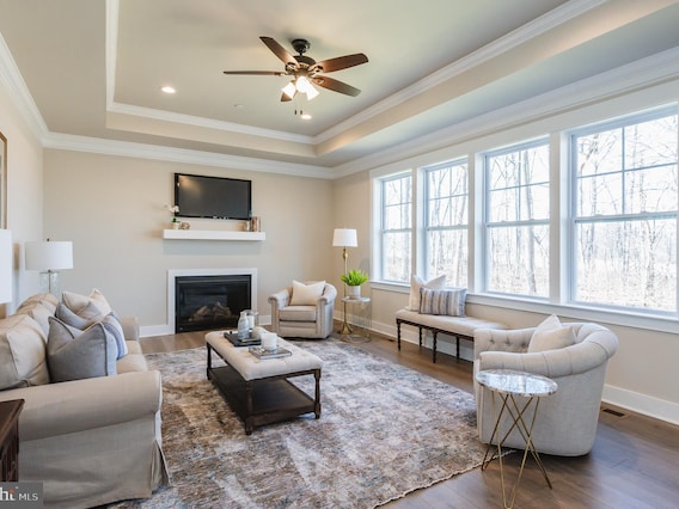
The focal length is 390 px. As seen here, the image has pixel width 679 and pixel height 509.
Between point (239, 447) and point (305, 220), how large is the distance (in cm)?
490

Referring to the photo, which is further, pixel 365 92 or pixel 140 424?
pixel 365 92

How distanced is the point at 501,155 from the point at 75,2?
4110mm

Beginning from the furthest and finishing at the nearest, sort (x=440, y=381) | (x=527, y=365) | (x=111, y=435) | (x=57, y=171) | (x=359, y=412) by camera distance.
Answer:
(x=57, y=171), (x=440, y=381), (x=359, y=412), (x=527, y=365), (x=111, y=435)

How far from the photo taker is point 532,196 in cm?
421

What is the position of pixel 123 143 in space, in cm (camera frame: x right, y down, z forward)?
(-303, -156, 558)

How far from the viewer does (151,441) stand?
2101 millimetres

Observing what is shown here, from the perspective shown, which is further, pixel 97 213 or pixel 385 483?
pixel 97 213

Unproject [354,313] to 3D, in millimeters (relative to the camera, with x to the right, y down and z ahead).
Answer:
(260, 1017, 6783)

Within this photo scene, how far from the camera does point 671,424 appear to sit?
295 centimetres

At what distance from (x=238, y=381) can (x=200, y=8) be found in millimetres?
3029

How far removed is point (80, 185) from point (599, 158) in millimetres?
6187

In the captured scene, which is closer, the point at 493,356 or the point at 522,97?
the point at 493,356

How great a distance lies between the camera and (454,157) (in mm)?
4936

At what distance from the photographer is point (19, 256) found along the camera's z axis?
4.01 meters

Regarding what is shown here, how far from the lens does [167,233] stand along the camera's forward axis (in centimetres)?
578

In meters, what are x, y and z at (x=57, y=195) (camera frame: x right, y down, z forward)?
(-3.74, -0.79, 5.29)

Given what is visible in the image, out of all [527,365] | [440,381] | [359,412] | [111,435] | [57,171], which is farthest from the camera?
[57,171]

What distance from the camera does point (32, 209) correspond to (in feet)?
15.2

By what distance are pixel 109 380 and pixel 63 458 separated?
39 cm

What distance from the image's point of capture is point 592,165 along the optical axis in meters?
3.67

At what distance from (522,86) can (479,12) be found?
924 millimetres

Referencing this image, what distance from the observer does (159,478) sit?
2.14m
